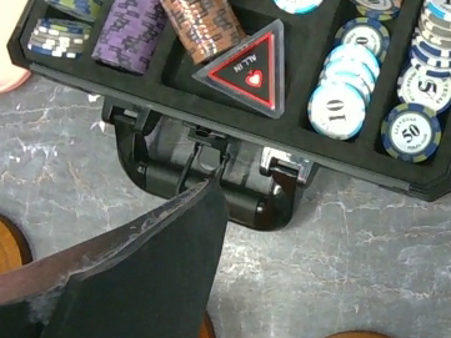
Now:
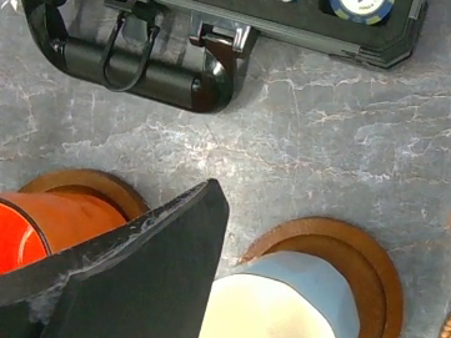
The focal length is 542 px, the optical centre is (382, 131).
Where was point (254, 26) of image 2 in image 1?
[316, 162]
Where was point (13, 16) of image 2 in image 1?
[100, 136]
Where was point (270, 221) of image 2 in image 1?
[319, 333]
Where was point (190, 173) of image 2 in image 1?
[248, 285]
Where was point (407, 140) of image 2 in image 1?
[446, 261]
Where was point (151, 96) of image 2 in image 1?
hidden
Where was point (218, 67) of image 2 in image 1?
[277, 190]
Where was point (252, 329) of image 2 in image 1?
out of view
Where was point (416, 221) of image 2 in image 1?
out of view
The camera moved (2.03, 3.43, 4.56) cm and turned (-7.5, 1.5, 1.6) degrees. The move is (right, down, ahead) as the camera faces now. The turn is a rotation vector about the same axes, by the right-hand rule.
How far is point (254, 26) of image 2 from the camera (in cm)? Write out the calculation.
In image 1: (316, 162)
Lens distortion: small
Without the rotation = (316, 162) rotated by (7.5, -1.5, -1.6) degrees = (301, 93)
Shift in y = 93 − 26 = 67 px
Pixels from centre = 93 − 131 = -38 px
Depth = (focal length × move down − pixels from centre × move ahead) / shift = (542 × 3.43 − (-38) × 4.56) / 67 = (1859.06 − (-173.28)) / 67 = 2032.34 / 67 = 30.3 cm
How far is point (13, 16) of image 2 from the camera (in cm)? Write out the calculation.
In image 1: (100, 136)
Lens distortion: too large to triangulate
Depth by eye ≈ 36.6 cm
